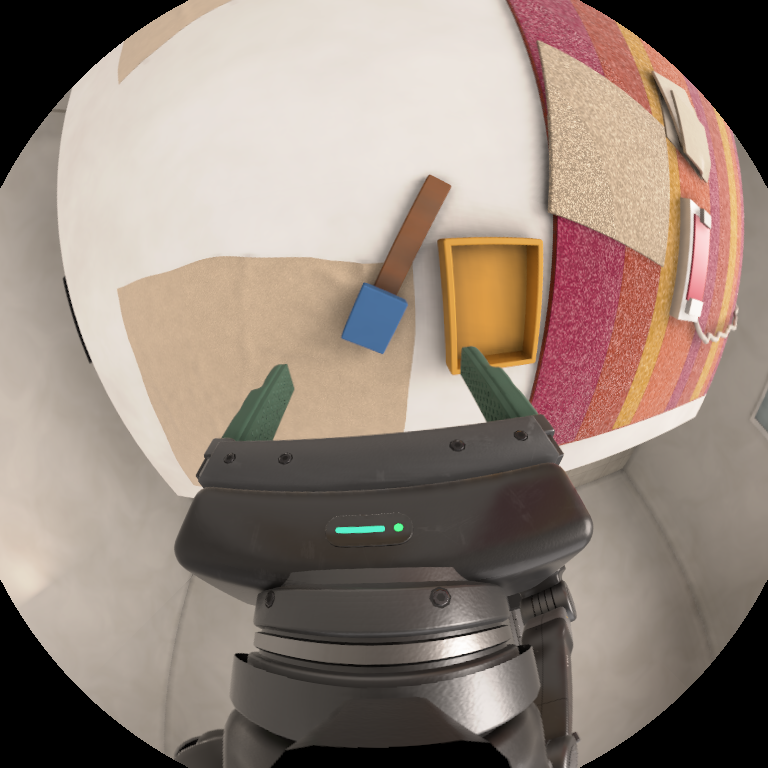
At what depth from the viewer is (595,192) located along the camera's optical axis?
19.2cm

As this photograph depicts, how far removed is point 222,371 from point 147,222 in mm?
260

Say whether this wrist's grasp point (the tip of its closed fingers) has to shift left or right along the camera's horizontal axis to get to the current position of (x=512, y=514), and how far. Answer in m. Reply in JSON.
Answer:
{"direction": "right", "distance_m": 0.035}

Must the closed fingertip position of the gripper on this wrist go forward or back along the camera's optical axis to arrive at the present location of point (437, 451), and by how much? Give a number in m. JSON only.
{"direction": "back", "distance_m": 0.094}

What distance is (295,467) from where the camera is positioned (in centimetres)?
6.8

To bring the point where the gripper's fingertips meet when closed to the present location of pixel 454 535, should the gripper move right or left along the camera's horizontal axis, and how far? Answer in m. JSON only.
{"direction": "right", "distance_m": 0.021}

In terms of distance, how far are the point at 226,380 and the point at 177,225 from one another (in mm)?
238

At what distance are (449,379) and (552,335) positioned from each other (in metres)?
0.17

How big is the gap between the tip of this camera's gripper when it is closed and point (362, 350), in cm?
16.7

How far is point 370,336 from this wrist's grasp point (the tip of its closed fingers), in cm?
12.5

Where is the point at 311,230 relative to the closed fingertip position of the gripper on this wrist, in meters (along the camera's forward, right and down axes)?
(0.082, -0.075, -0.160)

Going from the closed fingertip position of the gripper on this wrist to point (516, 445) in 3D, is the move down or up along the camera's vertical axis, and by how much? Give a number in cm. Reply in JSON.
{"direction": "down", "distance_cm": 2.8}

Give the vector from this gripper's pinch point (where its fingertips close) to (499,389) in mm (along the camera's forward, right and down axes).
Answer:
(-50, 60, 13)

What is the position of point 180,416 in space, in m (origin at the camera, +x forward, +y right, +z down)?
(0.374, -0.376, 0.060)

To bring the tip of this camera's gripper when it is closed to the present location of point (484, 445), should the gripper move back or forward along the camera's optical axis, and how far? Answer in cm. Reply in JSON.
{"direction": "back", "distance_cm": 9.4}

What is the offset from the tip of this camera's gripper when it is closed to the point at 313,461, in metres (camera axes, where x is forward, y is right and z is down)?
(-0.094, -0.014, 0.032)

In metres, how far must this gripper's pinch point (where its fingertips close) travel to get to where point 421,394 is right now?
0.21

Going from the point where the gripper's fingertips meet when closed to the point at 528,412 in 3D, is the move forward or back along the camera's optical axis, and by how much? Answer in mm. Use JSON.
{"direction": "back", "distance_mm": 67}

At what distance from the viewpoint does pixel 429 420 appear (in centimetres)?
39.4

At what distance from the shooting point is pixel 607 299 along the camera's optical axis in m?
0.28
